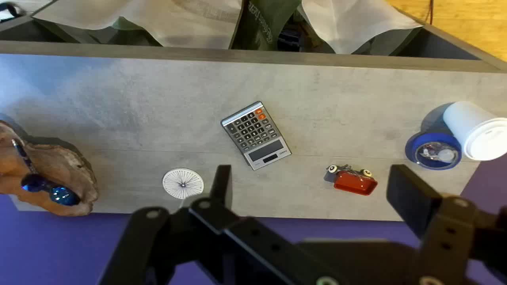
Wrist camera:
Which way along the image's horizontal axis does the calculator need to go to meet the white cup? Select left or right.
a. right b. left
a.
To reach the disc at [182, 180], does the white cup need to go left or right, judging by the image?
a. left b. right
a.
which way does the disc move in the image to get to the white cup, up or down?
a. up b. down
a.
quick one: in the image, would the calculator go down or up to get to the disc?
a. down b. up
a.
